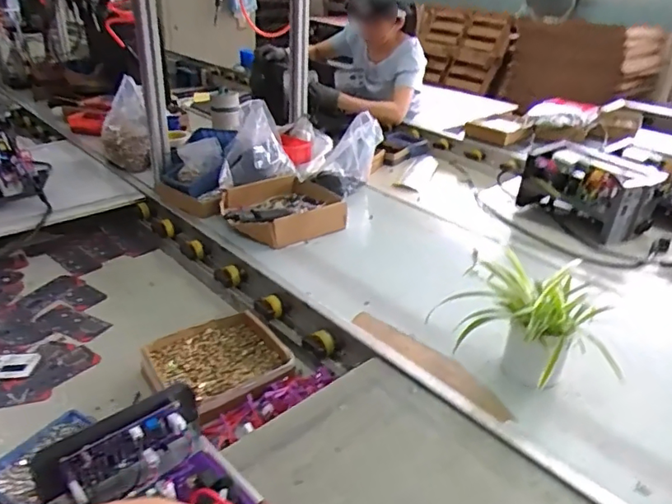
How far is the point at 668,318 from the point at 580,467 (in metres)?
0.482

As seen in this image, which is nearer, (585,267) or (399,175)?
(585,267)

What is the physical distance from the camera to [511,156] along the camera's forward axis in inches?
74.54

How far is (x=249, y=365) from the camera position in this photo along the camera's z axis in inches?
36.85

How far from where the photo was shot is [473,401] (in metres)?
0.803

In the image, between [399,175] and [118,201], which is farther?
[399,175]

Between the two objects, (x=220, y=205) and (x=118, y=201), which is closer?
(x=220, y=205)

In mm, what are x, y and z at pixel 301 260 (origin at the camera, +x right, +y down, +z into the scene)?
(-77, 19, 1206)

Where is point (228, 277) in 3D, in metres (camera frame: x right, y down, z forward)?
(-0.231, 0.054, 1.156)

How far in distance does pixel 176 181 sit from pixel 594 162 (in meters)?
1.075

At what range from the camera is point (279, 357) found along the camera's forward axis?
37.03 inches

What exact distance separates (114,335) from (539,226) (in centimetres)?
107.3

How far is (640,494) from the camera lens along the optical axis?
672 mm

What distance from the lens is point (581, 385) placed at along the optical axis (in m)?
0.840

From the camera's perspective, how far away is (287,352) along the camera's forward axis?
954mm

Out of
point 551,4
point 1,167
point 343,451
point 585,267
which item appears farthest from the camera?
point 1,167

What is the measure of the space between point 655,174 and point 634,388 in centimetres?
72.9

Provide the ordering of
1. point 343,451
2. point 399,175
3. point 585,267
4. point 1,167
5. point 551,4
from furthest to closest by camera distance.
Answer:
point 399,175 → point 1,167 → point 585,267 → point 343,451 → point 551,4

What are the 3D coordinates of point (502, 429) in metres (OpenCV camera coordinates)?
(0.236, 0.251, 0.761)

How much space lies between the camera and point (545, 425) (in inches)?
30.20

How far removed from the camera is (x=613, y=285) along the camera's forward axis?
3.826ft

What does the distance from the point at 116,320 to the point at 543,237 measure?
1026mm

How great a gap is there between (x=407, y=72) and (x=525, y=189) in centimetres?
92.7
